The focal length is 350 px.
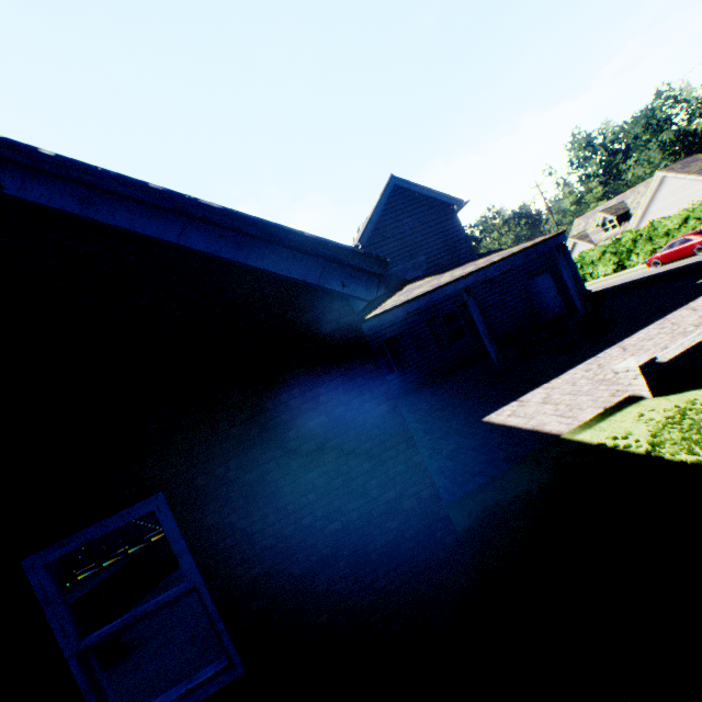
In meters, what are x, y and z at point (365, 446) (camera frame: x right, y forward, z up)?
(0.13, 3.16, -0.86)

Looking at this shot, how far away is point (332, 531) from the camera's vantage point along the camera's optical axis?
3.04 m

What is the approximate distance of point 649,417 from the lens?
554 centimetres

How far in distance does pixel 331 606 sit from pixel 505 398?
7372 millimetres

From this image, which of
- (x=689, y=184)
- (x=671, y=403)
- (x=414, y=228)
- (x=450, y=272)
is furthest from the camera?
(x=689, y=184)

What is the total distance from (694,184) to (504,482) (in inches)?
1846

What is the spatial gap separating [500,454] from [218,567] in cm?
503

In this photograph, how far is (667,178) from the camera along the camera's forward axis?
36469 mm

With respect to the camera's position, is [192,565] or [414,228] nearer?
[192,565]

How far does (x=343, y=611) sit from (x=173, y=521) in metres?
1.62

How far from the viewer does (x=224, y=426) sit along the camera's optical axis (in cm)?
295

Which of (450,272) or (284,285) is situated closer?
(284,285)

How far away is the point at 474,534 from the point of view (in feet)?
14.9

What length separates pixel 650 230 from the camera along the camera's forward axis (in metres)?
30.5

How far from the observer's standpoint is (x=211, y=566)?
284 cm

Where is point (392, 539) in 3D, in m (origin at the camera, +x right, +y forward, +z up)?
(0.37, 3.13, -1.68)

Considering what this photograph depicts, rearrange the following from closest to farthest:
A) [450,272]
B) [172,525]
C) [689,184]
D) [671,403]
[172,525] < [671,403] < [450,272] < [689,184]

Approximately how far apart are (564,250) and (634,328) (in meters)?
9.86

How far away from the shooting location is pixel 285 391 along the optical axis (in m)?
3.07

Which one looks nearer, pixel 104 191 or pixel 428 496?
pixel 104 191

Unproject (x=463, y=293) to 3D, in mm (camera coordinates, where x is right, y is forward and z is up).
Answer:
(3724, 11625, 1907)

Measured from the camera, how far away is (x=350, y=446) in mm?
3135

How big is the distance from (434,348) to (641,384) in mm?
10176
